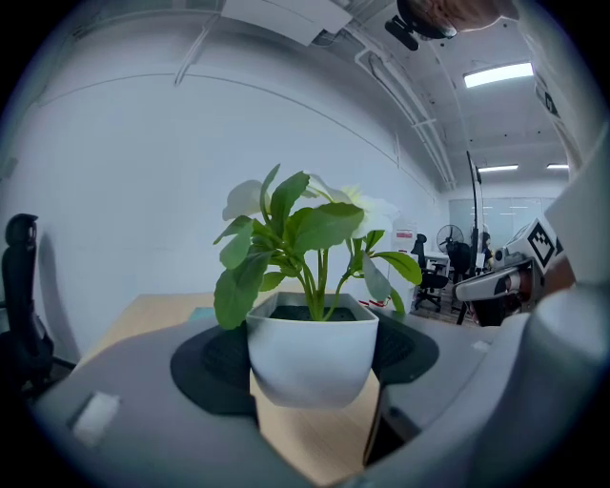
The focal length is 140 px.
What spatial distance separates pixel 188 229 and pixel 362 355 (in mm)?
835

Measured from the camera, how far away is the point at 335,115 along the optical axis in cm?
108.5

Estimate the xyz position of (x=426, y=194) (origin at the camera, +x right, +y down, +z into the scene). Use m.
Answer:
(2.658, -1.042, 2.578)

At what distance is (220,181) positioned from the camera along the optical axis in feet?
2.201

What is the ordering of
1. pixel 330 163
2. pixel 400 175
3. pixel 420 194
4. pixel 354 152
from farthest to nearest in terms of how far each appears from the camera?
1. pixel 420 194
2. pixel 400 175
3. pixel 354 152
4. pixel 330 163

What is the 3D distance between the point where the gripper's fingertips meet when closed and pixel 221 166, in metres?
0.863

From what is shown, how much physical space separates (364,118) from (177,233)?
2.071 meters

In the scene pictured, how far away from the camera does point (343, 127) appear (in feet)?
3.737

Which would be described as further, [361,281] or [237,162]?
[361,281]

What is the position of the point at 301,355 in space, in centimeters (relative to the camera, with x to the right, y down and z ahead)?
(-0.3, 5.8, 6.3)

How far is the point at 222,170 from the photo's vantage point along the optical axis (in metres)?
0.669

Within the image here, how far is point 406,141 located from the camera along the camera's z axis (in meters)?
2.015

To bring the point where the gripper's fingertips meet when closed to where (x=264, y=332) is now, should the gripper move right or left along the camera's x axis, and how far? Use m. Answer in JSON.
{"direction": "left", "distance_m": 0.030}

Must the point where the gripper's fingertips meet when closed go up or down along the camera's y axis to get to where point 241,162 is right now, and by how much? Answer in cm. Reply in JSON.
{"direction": "up", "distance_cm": 50.5}

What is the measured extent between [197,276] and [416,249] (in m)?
2.726

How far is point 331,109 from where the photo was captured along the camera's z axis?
3.445 feet

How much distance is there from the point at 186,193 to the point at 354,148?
1409 mm

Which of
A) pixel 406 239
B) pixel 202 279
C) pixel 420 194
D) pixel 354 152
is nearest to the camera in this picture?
pixel 202 279

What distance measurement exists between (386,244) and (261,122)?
1716mm

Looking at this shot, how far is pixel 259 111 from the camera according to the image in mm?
733

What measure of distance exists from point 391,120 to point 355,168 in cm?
163.8

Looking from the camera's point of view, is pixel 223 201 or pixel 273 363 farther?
pixel 223 201

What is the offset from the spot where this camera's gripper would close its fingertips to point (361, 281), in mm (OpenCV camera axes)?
(542, 348, 1255)

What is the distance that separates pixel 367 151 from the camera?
1336 mm

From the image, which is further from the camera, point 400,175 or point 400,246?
point 400,175

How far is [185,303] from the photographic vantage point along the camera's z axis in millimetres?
487

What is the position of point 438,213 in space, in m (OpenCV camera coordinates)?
(3.984, -0.868, 3.408)
